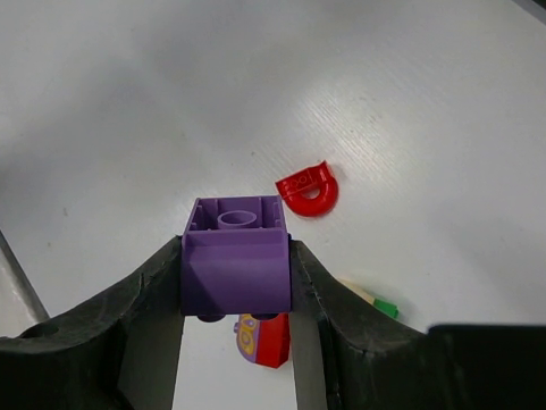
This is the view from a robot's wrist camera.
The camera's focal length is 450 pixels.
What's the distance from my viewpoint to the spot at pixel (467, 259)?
355 mm.

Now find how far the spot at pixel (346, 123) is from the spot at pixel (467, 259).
150 mm.

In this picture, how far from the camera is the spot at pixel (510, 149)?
355 mm.

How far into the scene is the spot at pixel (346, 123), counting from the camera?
396 mm.

